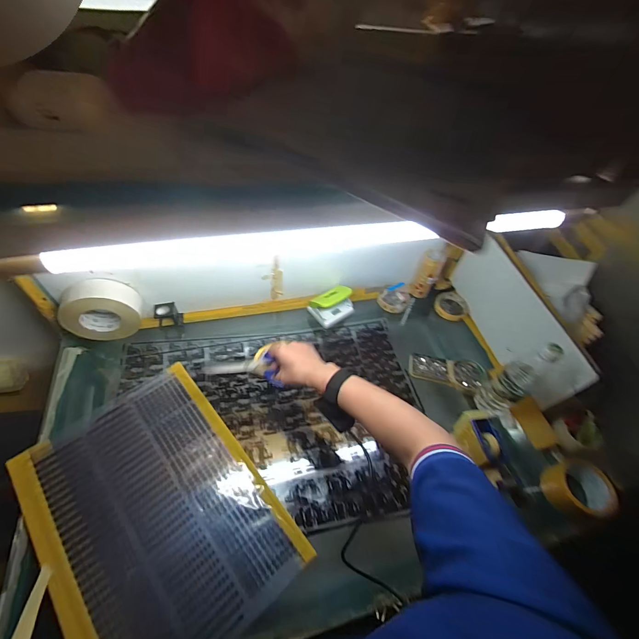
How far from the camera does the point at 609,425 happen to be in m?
0.876

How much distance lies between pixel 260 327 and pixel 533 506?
0.729m

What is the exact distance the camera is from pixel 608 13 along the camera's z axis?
28.7cm

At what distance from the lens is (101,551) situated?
52.1 centimetres

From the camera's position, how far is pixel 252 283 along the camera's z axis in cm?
88.8

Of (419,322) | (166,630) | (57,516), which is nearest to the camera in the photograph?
(166,630)

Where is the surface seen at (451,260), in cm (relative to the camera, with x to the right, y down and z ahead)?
(39.5, -17.6, 97.8)

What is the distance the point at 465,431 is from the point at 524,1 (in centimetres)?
63.1

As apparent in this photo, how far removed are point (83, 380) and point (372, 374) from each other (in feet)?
2.333

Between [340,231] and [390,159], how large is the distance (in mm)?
580

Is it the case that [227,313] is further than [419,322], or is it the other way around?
[419,322]

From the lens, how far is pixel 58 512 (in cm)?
54.7

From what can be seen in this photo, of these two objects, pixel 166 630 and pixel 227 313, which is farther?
pixel 227 313

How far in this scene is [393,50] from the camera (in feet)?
1.509

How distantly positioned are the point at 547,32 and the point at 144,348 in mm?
840

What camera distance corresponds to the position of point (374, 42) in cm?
46.8

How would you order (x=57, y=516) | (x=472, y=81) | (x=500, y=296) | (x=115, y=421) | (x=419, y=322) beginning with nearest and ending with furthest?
1. (x=472, y=81)
2. (x=57, y=516)
3. (x=115, y=421)
4. (x=500, y=296)
5. (x=419, y=322)

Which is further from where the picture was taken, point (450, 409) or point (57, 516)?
point (450, 409)

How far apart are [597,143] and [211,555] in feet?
2.418

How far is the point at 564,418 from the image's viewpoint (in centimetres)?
67.7

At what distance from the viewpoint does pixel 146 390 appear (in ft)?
2.260

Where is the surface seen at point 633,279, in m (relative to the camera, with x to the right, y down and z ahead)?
(0.656, -0.084, 0.683)

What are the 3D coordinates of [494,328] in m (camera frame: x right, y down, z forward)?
(0.440, 0.024, 0.820)
